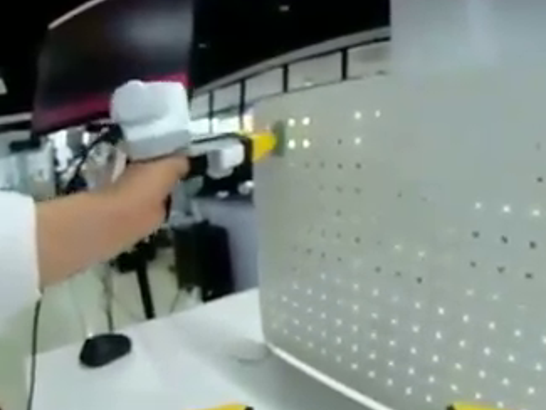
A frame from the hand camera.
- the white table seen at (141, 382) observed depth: 44.1 cm.
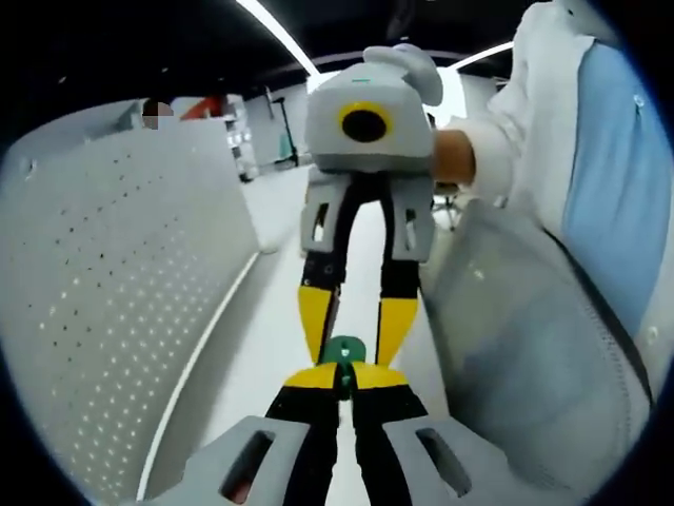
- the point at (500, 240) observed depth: 20.8 cm.
